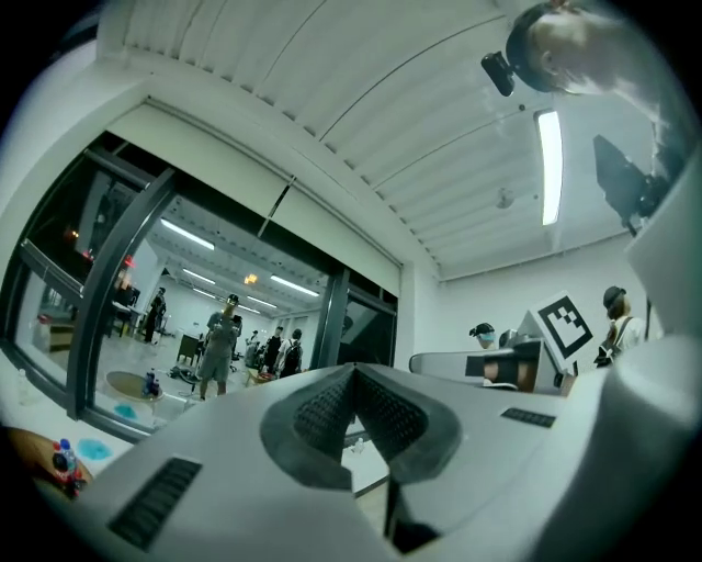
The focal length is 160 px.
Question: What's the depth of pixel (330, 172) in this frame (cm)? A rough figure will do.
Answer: 120

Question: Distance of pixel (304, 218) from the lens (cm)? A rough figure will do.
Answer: 123

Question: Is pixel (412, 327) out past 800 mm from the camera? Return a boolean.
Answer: true

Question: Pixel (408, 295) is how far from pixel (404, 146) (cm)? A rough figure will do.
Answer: 150

